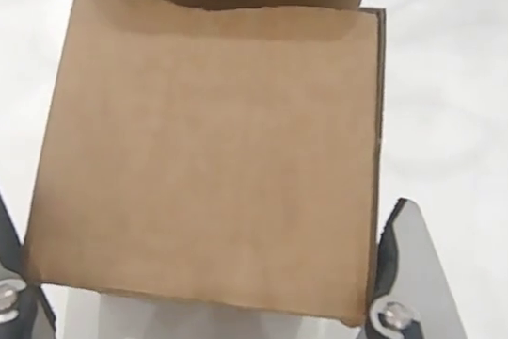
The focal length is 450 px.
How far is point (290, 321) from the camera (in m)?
0.174
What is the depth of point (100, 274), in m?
0.096
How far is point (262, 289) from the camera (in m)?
0.094
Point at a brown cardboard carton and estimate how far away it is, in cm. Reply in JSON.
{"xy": [209, 160], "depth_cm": 10.7}
